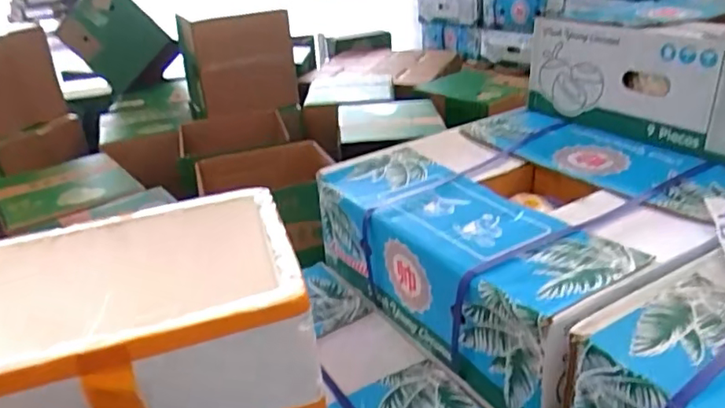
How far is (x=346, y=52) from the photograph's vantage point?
2395 mm

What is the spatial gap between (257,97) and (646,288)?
1.222 meters

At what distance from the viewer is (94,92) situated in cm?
187.3

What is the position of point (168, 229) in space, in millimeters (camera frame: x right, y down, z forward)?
(-235, 31, 705)

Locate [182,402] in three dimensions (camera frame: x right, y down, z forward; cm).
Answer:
(-18.1, 19.8, 58.1)

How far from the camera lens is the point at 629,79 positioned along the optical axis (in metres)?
0.892

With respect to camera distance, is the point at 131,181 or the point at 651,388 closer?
the point at 651,388

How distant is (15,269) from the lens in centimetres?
66.3

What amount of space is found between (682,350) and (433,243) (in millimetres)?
269

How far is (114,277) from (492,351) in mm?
447

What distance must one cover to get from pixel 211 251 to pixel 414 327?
272 mm

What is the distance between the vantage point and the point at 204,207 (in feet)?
2.330

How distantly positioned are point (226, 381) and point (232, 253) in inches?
6.99

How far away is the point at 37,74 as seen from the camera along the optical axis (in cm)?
161.9

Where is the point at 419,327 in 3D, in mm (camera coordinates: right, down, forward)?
(71, 155, 736)

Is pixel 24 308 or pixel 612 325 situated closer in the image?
pixel 612 325

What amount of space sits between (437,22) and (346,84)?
1.090 metres

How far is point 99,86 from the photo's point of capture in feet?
6.091

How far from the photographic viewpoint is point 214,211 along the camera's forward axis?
2.317 feet

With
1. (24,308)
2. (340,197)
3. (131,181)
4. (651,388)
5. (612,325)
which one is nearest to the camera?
(651,388)

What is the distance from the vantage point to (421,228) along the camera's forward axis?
0.702 metres

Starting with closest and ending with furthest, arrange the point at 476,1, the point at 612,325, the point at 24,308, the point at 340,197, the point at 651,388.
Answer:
the point at 651,388 → the point at 612,325 → the point at 24,308 → the point at 340,197 → the point at 476,1

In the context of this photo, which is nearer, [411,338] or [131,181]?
[411,338]
